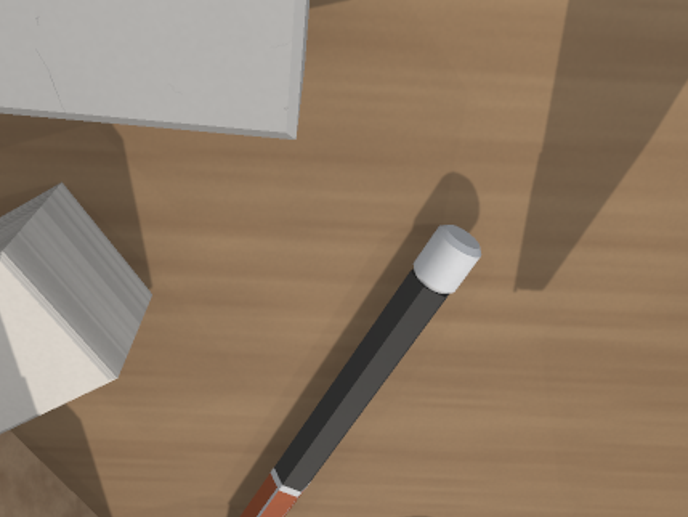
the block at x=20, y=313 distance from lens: 9.4 centimeters.
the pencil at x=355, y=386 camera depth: 12.4 centimeters.
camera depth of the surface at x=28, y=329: 9.6 centimeters.
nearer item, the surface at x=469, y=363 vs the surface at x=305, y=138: The surface at x=305, y=138.
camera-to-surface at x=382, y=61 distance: 10.3 centimeters.
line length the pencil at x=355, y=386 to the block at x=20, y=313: 5.8 centimeters.
